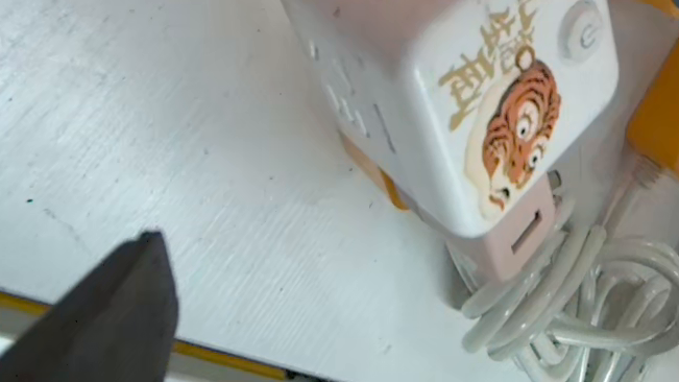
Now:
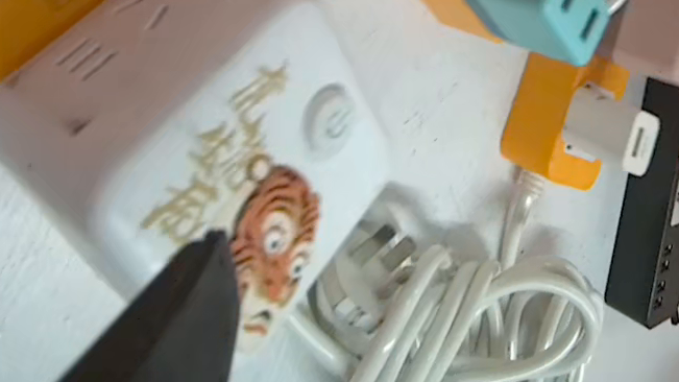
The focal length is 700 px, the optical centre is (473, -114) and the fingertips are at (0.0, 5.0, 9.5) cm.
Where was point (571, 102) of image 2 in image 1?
out of view
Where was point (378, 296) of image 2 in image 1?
[528, 222]
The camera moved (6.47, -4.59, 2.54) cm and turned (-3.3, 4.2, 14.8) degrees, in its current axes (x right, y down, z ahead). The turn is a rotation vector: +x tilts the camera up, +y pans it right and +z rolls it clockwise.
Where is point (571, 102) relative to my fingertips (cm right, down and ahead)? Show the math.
Match in image 1: out of view, so can't triangulate
Depth ≈ 33.4 cm
Right of the camera ≈ 4.7 cm
Down from the camera ≈ 9.7 cm
From the fingertips = (right, down, depth) - fingertips = (4.7, 9.7, 33.4) - (0.0, 5.0, 9.5) = (4.7, 4.7, 23.9) cm
Would the fingertips close on that exact spot? no
